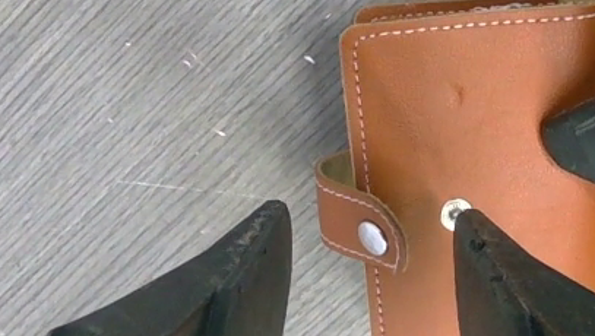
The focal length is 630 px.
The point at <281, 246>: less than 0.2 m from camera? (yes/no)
Yes.
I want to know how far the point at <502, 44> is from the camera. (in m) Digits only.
0.147
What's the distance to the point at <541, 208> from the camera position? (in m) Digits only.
0.160
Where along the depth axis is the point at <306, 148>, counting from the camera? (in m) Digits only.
0.190
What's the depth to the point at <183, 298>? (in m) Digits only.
0.091
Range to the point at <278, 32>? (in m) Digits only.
0.179
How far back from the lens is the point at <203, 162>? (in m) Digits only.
0.194
